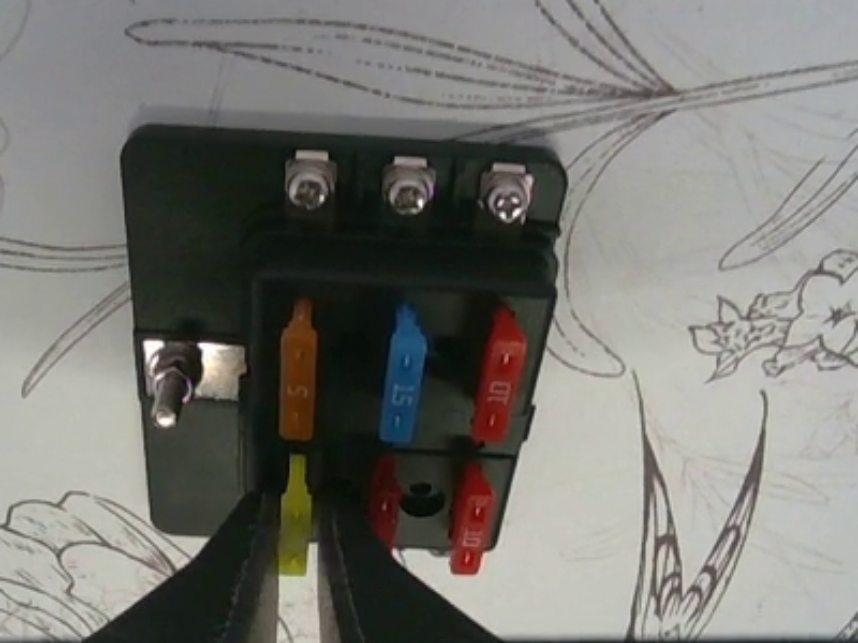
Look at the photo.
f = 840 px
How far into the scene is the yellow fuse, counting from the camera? About 14.4 centimeters
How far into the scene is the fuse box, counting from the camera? About 13.0 centimeters
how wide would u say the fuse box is About 7.0 centimeters
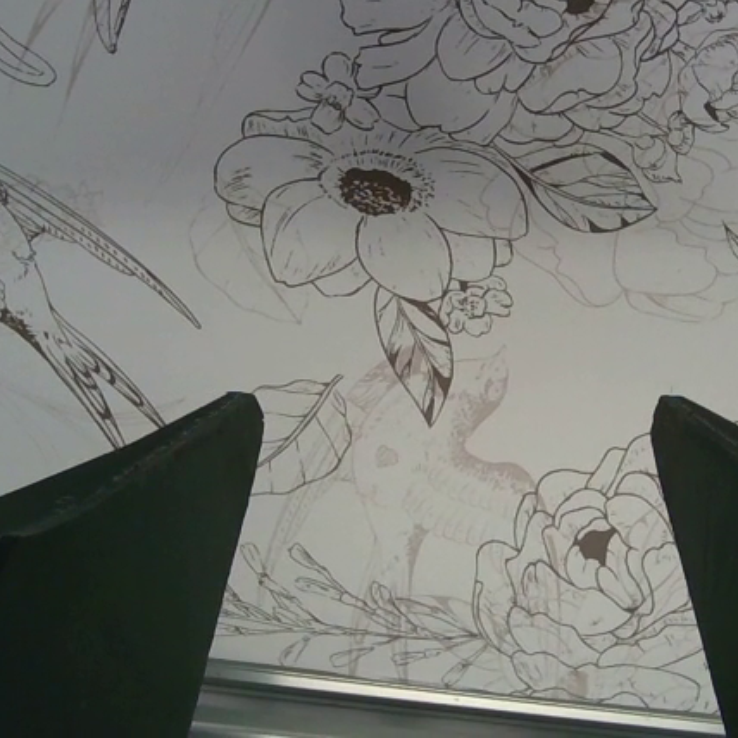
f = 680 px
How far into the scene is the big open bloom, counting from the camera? About 21.9 centimeters
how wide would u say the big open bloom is About 5.1 centimeters
